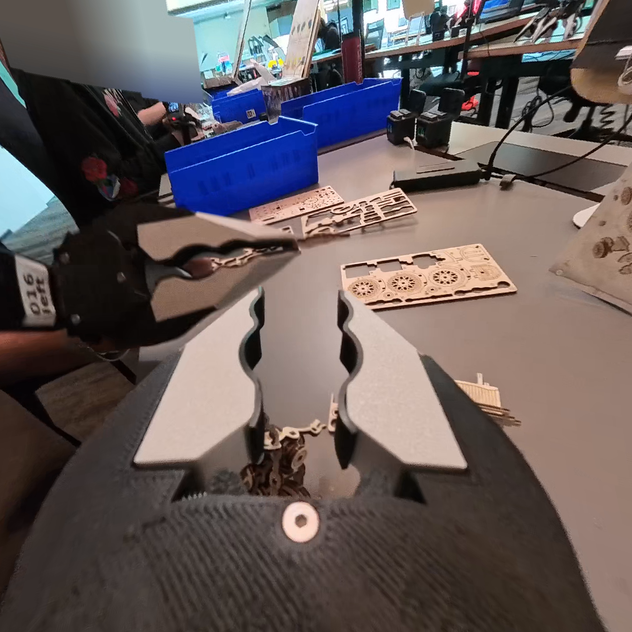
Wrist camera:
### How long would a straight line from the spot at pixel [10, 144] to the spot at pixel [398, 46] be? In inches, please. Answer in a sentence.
The real-world distance between the spot at pixel [10, 144] and the spot at pixel [398, 46] is approximately 106 inches.

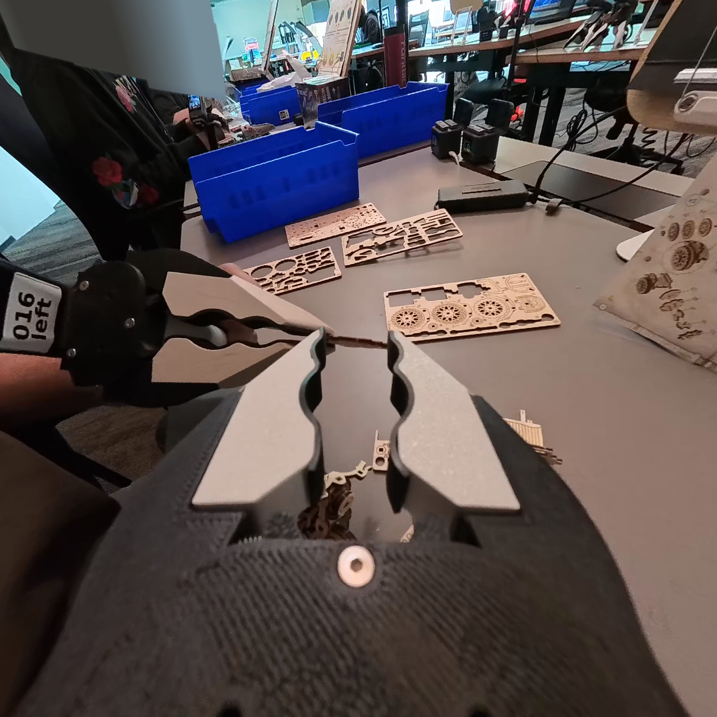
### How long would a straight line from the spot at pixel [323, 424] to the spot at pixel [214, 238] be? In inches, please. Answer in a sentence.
The real-world distance between the spot at pixel [323, 424] and the spot at pixel [214, 238] is approximately 19 inches.

